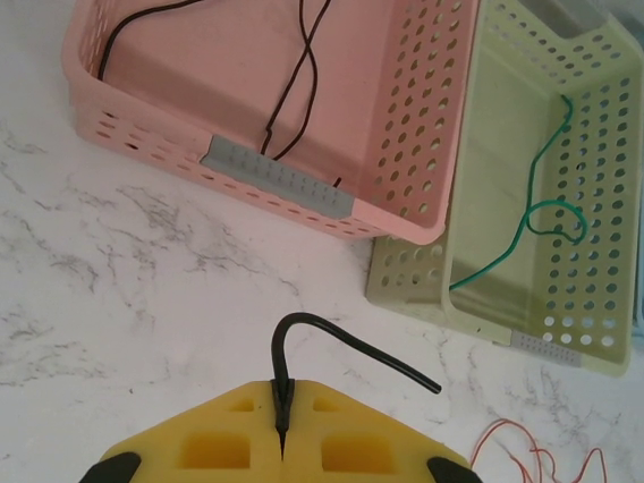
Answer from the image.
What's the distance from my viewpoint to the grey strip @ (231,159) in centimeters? Its depth is about 19.8 cm.
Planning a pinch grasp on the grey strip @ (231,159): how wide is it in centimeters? Just about 1.4 cm.
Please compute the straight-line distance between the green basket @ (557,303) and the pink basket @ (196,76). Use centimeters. I'd say 36.1 cm.
